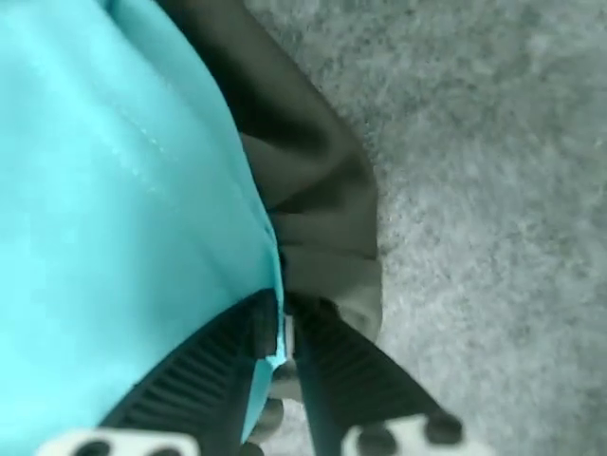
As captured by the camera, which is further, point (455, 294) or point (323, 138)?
point (455, 294)

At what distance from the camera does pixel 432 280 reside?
158 millimetres

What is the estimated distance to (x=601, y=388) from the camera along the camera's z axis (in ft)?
0.584

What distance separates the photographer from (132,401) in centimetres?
8.5

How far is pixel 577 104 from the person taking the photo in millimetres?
135

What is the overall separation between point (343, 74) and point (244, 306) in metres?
0.075

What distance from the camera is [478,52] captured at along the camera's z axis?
0.129 meters

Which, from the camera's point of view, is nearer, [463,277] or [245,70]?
[245,70]

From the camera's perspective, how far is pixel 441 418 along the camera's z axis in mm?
79

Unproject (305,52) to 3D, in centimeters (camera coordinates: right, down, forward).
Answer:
(0.1, -5.3, 12.9)

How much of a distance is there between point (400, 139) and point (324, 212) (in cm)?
3.5

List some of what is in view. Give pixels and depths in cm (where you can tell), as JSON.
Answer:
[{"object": "turquoise shirt", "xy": [114, 209]}, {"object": "dark shirt", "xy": [314, 218], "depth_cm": 13.3}]

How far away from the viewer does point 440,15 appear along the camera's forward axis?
4.92 inches

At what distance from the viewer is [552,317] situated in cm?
16.4

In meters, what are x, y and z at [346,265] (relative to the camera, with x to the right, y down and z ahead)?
(0.014, 0.012, 0.137)

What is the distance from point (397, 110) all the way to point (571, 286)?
0.094m

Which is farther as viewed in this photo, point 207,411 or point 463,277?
point 463,277

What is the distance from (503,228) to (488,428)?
0.093 meters
